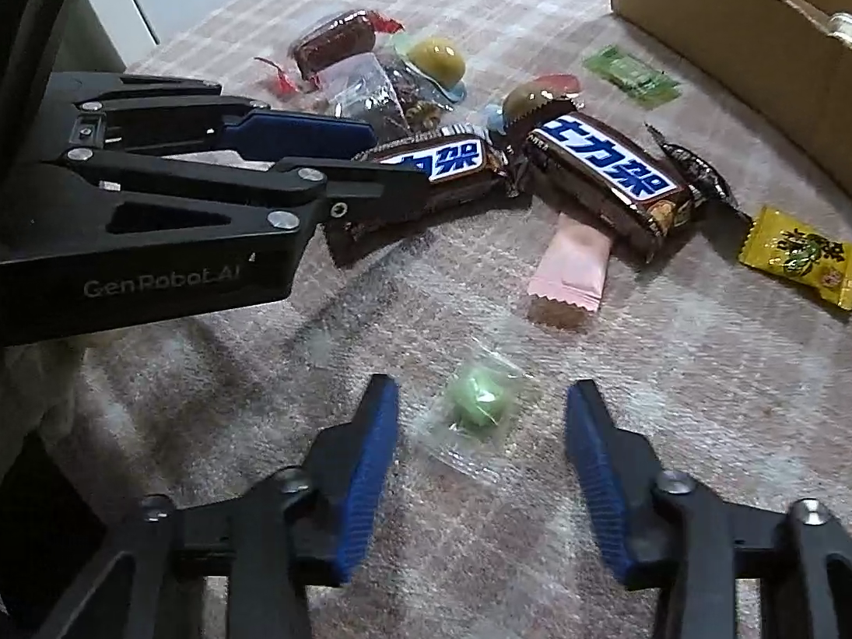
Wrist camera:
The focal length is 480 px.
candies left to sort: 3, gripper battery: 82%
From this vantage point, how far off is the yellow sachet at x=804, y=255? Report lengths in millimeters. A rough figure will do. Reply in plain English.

140 mm from the camera.

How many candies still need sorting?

There are 3 candies left to sort.

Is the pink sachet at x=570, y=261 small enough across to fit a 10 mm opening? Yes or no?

No.

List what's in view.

Wrapped candies and snack bars, robot grippers, checked cloth, part of a box.

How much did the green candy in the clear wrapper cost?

I can't tell its price from the photo.

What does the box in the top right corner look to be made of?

It looks like brown cardboard.

